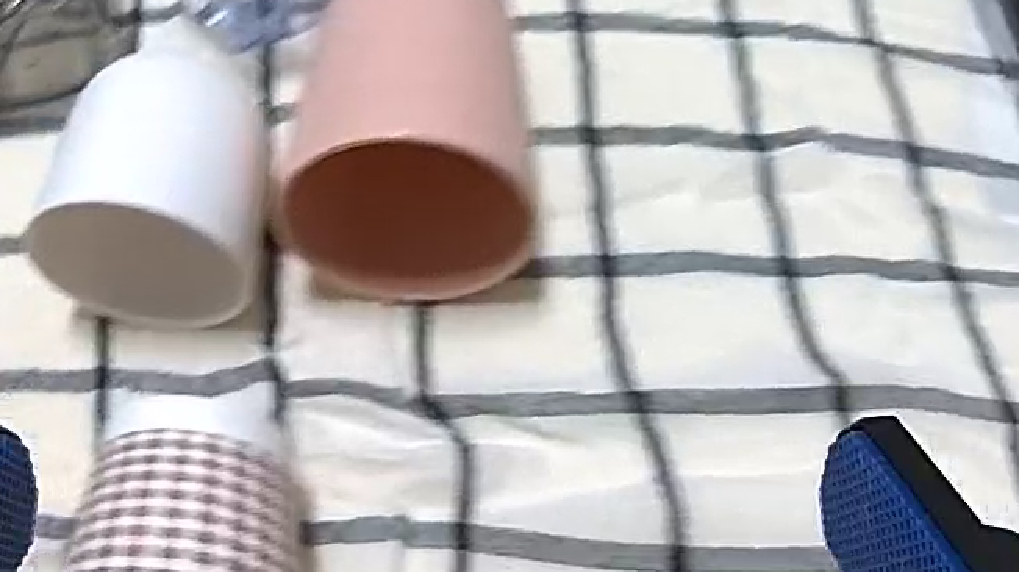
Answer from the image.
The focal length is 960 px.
A person facing toward the camera: which side of the pink cup at (425,119) is the paper cup at (147,225) on for them, left or right? Answer: right
Asked to hand over the right-hand one of the two as seen in the picture, which would you give, the paper cup at (147,225) or the pink cup at (425,119)? Answer: the pink cup
